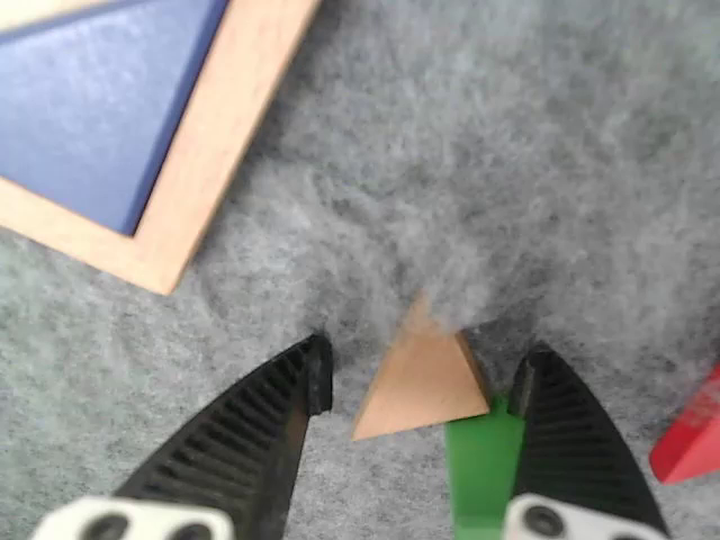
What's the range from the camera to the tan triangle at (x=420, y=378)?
4 inches.
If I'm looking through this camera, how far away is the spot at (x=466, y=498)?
4 inches.
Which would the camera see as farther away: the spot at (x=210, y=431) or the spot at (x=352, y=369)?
The spot at (x=352, y=369).
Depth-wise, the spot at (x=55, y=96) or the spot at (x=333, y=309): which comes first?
The spot at (x=55, y=96).
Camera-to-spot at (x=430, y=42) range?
3 inches.
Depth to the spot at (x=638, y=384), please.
5 inches.
